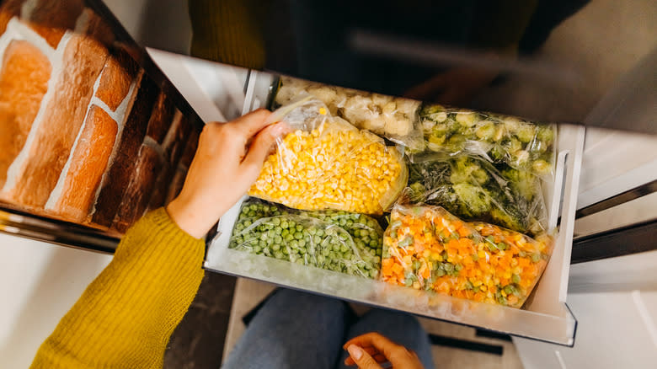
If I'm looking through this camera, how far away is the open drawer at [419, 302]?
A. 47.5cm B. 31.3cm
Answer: A.
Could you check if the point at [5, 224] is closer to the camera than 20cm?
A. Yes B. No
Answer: B.
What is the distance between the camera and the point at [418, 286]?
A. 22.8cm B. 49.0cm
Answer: B.
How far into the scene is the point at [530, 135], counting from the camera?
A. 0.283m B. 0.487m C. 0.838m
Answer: B.
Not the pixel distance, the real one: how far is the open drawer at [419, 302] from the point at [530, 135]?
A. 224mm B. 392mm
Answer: A.
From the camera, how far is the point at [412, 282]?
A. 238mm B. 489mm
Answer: B.
